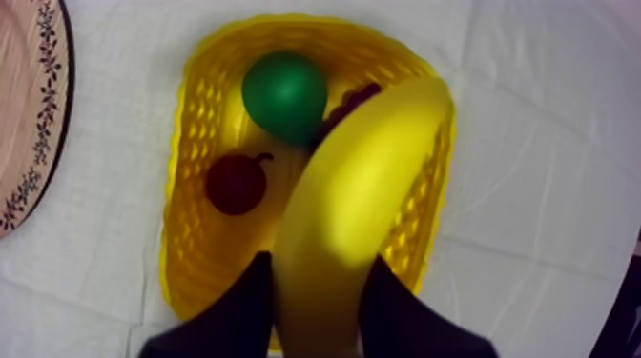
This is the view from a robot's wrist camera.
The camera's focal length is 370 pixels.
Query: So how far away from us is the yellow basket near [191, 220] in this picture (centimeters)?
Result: 25.2
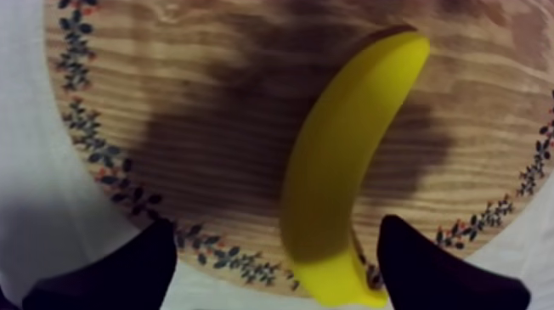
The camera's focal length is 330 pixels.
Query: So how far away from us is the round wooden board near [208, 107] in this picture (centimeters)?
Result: 14.5
